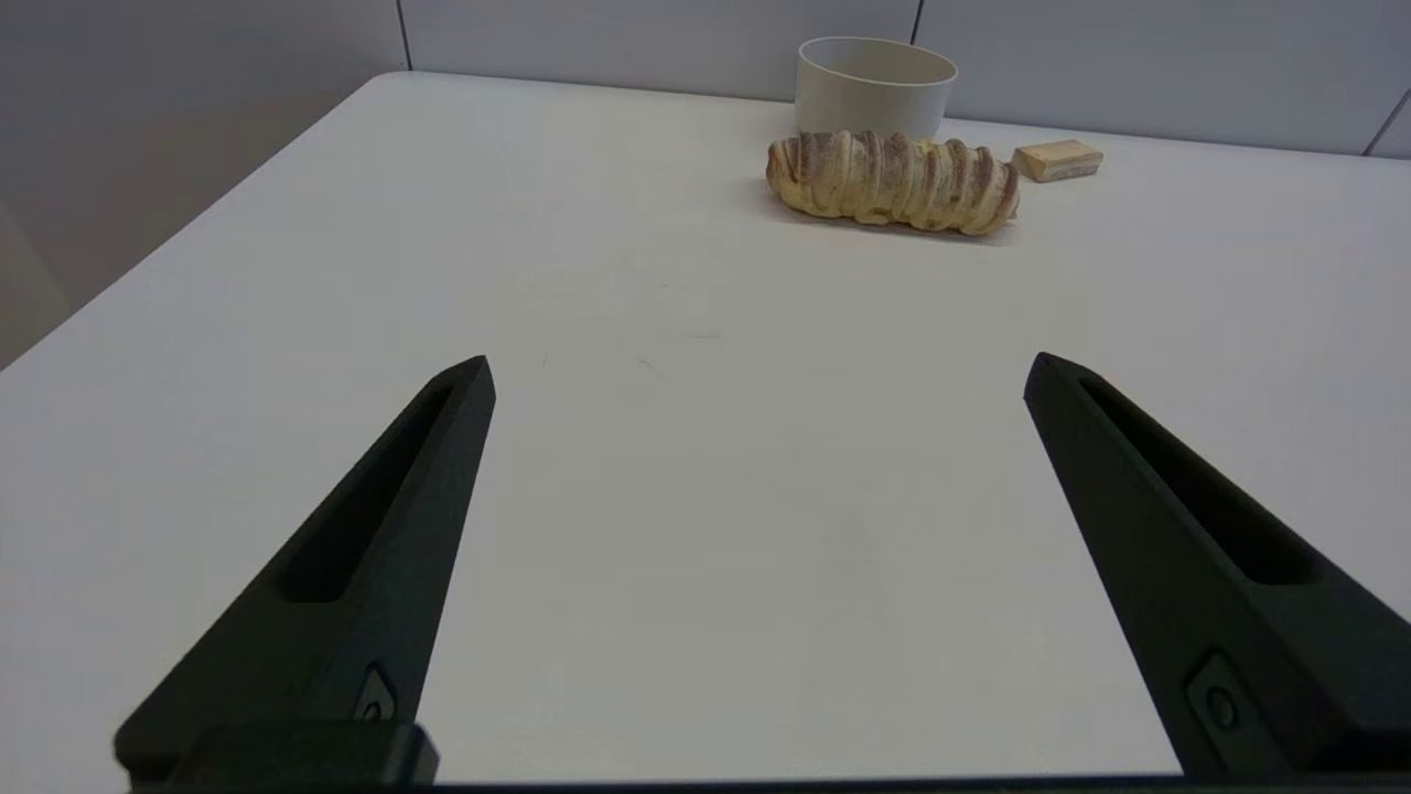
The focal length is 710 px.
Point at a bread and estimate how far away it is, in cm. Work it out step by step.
Position in the image: (864, 178)
Edge pixels: (767, 167), (1017, 192)
Span in the image = √((1017 - 767)² + (192 - 167)²) = 251 px
Physical span ≈ 14.7 cm
Distance = focal length · physical span / span in the image = 710 · 14.7 / 251 = 41.6 cm
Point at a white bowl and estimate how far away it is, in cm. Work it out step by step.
Position in the image: (884, 100)
Edge pixels: (796, 82), (949, 91)
Span in the image = √((949 - 796)² + (91 - 82)²) = 153 px
Physical span ≈ 10.3 cm
Distance = focal length · physical span / span in the image = 710 · 10.3 / 153 = 47.8 cm
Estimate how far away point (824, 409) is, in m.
0.299
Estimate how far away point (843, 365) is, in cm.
32.4
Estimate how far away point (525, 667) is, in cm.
20.4
